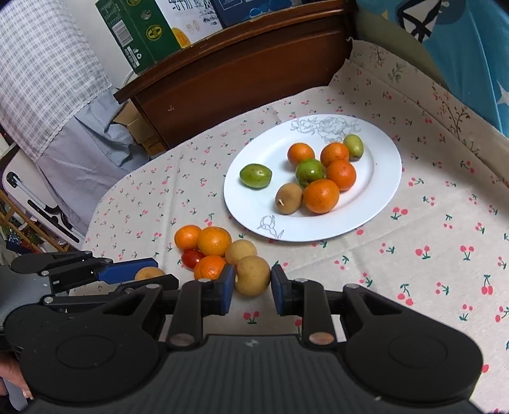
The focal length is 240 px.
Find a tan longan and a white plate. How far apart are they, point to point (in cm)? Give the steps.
Tan longan: pixel (289, 198), depth: about 21.7 cm
White plate: pixel (379, 197), depth: about 19.3 cm
Offset in the image plane: about 8.1 cm
Depth offset = 21.7 - 19.3 = 2.4 cm
Distance = sqrt(offset in the image plane^2 + depth offset^2) = sqrt(8.1^2 + 2.4^2) = 8.4 cm
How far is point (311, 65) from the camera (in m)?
0.360
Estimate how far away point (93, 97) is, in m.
0.523
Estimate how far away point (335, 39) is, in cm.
31.6
